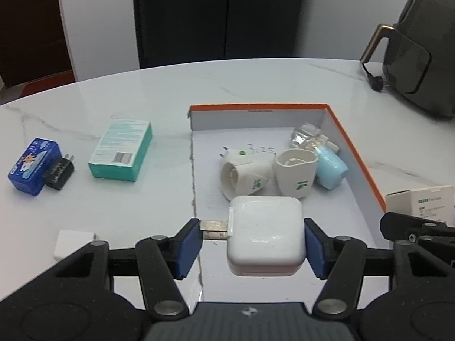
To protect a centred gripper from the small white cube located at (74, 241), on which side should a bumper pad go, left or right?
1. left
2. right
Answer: 1
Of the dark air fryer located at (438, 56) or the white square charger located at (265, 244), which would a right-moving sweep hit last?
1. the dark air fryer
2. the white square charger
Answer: 1
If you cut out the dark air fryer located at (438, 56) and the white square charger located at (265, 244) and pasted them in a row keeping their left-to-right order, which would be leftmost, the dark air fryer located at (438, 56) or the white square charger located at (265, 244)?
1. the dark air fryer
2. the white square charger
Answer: 2
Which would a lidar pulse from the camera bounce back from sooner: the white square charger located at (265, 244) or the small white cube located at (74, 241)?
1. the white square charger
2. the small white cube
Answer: 1
